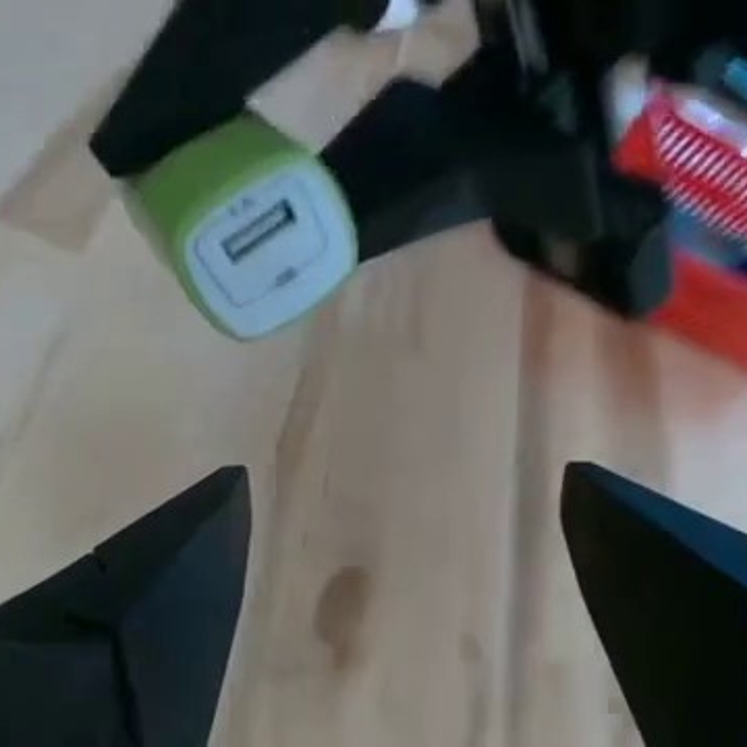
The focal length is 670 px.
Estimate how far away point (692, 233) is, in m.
0.389
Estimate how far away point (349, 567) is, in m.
0.225
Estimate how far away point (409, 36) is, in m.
0.370
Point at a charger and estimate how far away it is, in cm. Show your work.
Location: (243, 225)
Opposite edges: (193, 140), (311, 308)
Apparent size = sqrt((311 - 193)**2 + (308 - 140)**2) = 205 px
Physical size ~ 3.2 cm
Distance = focal length * physical size / apparent size = 670 * 3.2 / 205 = 10.5 cm
